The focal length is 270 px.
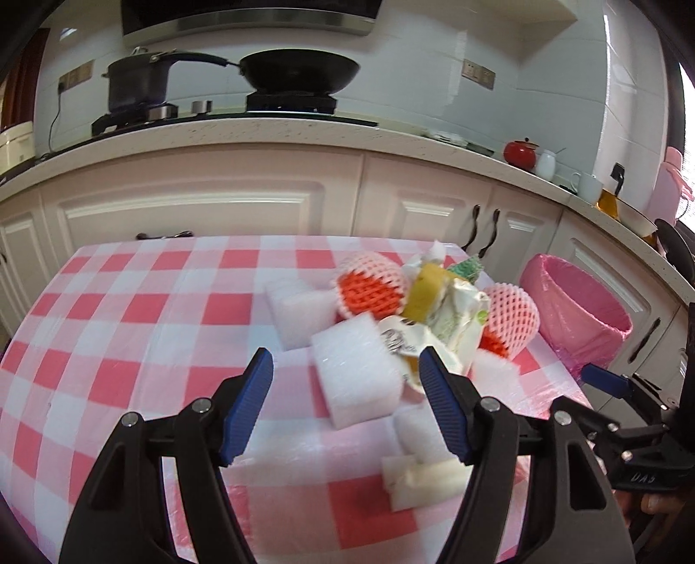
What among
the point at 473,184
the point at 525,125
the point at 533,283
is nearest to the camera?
the point at 533,283

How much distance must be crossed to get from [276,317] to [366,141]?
0.303 m

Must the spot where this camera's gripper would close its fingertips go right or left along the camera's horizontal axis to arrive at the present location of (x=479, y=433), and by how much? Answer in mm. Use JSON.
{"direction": "right", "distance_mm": 41}

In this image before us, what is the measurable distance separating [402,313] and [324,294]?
0.241 feet

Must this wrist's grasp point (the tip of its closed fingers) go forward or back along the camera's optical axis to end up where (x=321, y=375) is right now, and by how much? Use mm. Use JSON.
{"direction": "forward", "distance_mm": 40}

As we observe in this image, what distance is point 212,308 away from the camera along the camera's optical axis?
0.922 feet

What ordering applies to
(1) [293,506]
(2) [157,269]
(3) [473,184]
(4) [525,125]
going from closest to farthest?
(1) [293,506]
(2) [157,269]
(3) [473,184]
(4) [525,125]

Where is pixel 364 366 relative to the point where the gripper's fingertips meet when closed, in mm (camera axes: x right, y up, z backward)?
(12, -20, -42)

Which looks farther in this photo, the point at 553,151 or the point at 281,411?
the point at 553,151

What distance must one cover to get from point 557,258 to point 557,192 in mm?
217

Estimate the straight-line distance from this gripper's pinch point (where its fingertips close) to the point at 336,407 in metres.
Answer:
0.054

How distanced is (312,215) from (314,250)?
8.3 cm

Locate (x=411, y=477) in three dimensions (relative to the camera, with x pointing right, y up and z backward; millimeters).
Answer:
(43, -128, -141)

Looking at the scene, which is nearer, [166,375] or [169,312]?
[166,375]

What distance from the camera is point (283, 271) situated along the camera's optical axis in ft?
1.180

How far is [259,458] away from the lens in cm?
16.0

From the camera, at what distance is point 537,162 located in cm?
69.2

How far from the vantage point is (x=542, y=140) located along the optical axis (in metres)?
0.751

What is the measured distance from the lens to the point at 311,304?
23.0 centimetres

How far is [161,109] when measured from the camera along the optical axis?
345mm

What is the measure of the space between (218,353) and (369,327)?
0.488 feet

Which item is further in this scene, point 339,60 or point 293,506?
point 339,60

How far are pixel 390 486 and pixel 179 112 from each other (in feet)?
3.727

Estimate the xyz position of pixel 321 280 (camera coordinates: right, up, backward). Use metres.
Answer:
(-0.033, 0.006, -0.353)

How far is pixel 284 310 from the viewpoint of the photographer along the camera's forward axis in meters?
0.224

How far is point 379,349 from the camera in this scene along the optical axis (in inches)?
7.23

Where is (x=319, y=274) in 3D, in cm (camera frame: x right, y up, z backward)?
(-3.6, 1.5, -36.6)
